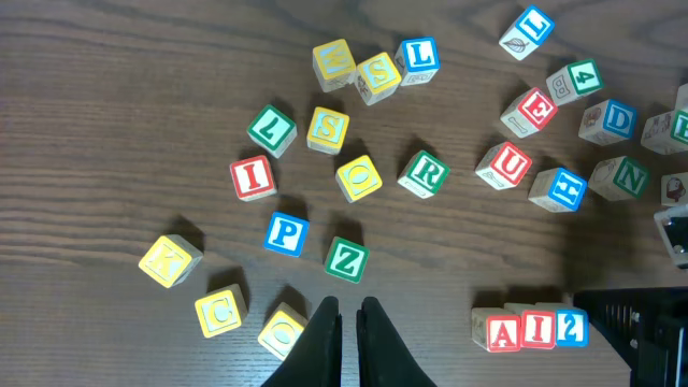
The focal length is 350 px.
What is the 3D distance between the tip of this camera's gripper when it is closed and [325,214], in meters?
0.221

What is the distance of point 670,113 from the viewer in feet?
1.092

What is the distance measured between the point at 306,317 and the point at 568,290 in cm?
24.8

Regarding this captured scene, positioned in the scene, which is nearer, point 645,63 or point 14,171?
point 14,171

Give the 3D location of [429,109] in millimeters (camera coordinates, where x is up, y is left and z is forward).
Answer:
(81, -79, 335)

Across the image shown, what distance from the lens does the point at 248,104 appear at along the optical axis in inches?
12.53

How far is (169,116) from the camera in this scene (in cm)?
31.0

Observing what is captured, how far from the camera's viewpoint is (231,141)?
31.4cm

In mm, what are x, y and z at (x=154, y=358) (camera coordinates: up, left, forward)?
(-138, 161, 289)

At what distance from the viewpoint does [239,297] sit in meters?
0.287

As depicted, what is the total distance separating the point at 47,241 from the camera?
29.0 centimetres

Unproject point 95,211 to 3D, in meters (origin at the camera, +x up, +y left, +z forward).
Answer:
(-0.015, 0.215, 0.296)

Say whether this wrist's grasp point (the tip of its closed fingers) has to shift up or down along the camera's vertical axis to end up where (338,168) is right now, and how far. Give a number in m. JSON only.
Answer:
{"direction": "up", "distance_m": 0.057}

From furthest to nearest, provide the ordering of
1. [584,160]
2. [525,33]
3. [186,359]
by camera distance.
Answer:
1. [584,160]
2. [525,33]
3. [186,359]

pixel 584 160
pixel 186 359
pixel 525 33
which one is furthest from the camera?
pixel 584 160

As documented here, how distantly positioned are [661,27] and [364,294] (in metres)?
0.421

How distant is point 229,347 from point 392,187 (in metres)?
0.200

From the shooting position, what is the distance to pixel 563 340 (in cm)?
29.4

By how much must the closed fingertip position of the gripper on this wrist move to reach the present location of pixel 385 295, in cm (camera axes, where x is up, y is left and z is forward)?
(-5.7, -3.6, 21.9)

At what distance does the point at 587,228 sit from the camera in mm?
339

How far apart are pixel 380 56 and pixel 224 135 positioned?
15.5 centimetres

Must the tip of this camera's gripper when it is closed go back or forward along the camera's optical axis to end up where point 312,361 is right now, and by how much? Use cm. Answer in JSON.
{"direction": "back", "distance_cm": 3.2}

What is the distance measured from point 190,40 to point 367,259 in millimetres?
258

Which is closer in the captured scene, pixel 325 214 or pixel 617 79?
pixel 325 214

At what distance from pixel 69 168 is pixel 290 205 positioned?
7.57 inches

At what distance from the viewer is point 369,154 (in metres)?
0.325

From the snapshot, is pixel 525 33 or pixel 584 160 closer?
pixel 525 33
